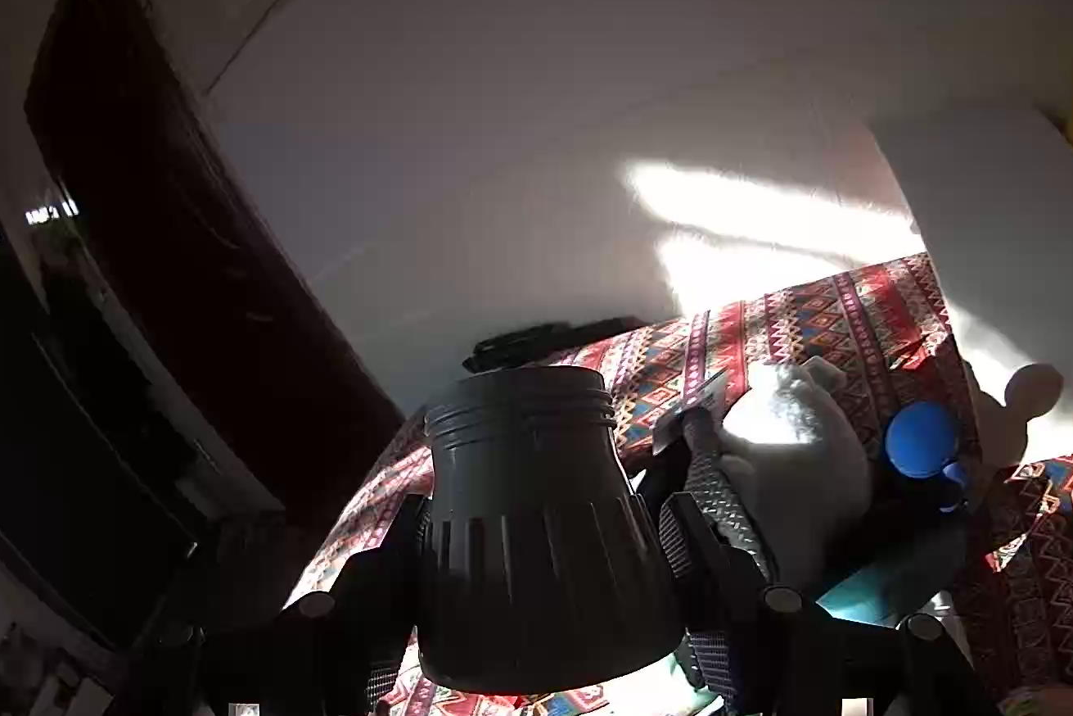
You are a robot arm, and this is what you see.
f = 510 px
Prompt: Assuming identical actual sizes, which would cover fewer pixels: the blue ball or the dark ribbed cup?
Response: the blue ball

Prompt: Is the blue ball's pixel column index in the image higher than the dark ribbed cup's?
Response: yes

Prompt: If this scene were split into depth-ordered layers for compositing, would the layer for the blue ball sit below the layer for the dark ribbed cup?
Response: yes

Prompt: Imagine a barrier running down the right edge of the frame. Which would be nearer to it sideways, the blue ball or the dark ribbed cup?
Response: the blue ball

